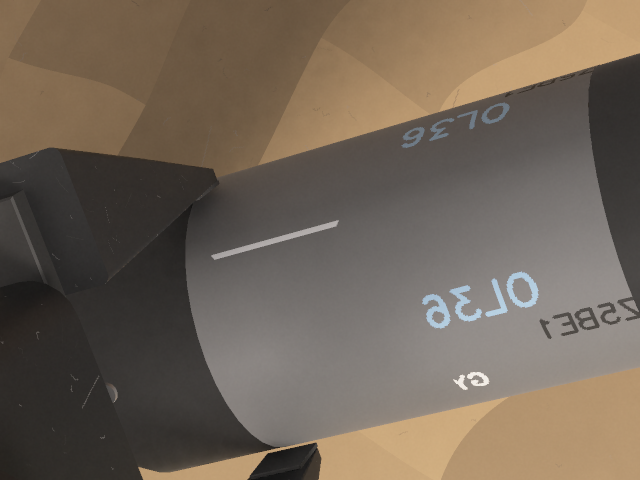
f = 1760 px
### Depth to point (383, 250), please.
roughly 0.428 m

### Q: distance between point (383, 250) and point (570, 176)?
roughly 0.050 m

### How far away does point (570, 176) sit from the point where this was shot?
roughly 0.410 m

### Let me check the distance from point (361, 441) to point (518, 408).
roughly 0.051 m

